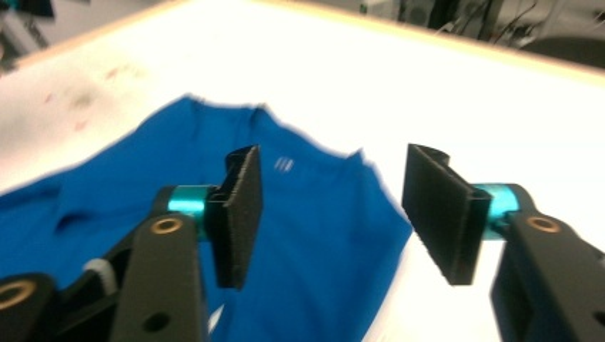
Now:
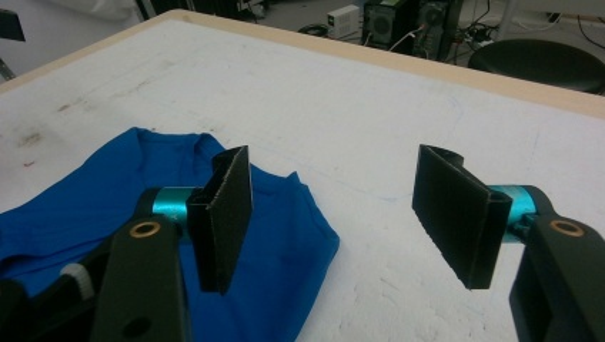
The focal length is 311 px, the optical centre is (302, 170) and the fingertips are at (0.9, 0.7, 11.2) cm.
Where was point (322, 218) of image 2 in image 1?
[391, 200]
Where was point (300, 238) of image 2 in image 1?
[369, 220]
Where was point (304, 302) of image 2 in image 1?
[380, 283]
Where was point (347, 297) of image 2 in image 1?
[422, 281]
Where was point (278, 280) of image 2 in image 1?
[348, 259]
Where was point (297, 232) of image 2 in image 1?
[366, 213]
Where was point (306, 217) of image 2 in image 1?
[375, 198]
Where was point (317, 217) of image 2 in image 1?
[386, 198]
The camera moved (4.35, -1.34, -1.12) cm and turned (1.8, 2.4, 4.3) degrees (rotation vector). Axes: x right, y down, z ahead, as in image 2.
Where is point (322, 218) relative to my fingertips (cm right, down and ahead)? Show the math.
In image 1: (391, 200)
Lens distortion: small
With the camera's turn undone = (391, 200) rotated by (-1.8, -2.4, -4.3) degrees = (380, 203)
Disparity in x = 380 - 322 = 58 px
Pixels from centre = 380 - 302 = 78 px
Depth = (focal length · move right - pixels from centre · move ahead) / disparity = (311 · 4.35 - 78 · (-1.12)) / 58 = (1352.85 - (-87.36)) / 58 = 1440.21 / 58 = 24.8 cm
Right of the camera = (x - centre x) · depth / focal length = (322 - 302) · 24.8 / 311 = 1.6 cm
Down from the camera = (y - centre y) · depth / focal length = (218 - 170) · 24.8 / 311 = 3.8 cm
From the fingertips = (right, down, depth) - fingertips = (1.6, 3.8, 24.8) - (0.9, 0.7, 11.2) = (0.7, 3.1, 13.6) cm
Between the fingers? no
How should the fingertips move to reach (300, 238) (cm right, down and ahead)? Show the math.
In image 1: (369, 220)
Lens distortion: small
With the camera's turn undone = (369, 220) rotated by (-1.8, -2.4, -4.3) degrees = (360, 225)
Disparity in x = 360 - 300 = 60 px
Pixels from centre = 360 - 302 = 58 px
Depth = (focal length · move right - pixels from centre · move ahead) / disparity = (311 · 4.35 - 58 · (-1.12)) / 60 = (1352.85 - (-64.96)) / 60 = 1417.81 / 60 = 23.6 cm
Right of the camera = (x - centre x) · depth / focal length = (300 - 302) · 23.6 / 311 = -0.2 cm
Down from the camera = (y - centre y) · depth / focal length = (238 - 170) · 23.6 / 311 = 5.2 cm
From the fingertips = (right, down, depth) - fingertips = (-0.2, 5.2, 23.6) - (0.9, 0.7, 11.2) = (-1.1, 4.5, 12.4) cm
Between the fingers? no
